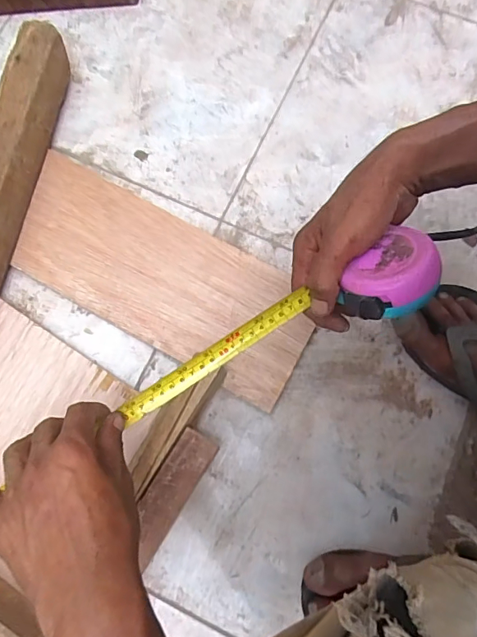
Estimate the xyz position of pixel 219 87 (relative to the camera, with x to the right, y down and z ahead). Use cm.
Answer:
(-2.5, -29.8, 59.0)

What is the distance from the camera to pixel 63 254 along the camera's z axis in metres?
0.529

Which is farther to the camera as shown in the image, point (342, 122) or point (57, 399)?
point (342, 122)

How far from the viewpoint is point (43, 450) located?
29.8 centimetres

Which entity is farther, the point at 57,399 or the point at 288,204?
the point at 288,204

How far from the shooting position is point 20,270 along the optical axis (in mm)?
527

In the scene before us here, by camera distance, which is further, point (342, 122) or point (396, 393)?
point (342, 122)

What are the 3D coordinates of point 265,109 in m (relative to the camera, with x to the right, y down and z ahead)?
(0.034, -0.267, 0.585)

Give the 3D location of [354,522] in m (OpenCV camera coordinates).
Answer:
(0.120, 0.212, 0.479)

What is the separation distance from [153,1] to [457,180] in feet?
1.603

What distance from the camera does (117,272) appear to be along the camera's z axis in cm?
52.6

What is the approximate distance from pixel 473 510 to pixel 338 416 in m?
0.162

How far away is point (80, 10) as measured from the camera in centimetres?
59.5

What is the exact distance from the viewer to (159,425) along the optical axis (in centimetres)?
44.2

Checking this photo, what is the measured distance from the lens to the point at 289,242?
549 millimetres

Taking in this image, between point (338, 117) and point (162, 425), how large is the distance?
436 millimetres

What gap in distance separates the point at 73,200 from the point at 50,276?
98 millimetres

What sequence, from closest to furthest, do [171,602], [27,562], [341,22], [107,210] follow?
[27,562] → [171,602] → [107,210] → [341,22]

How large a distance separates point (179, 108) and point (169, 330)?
0.957 feet

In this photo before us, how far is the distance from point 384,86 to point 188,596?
64.5 cm

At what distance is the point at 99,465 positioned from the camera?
0.978 feet

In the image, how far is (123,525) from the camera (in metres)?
0.280

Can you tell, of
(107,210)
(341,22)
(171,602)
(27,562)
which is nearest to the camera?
(27,562)
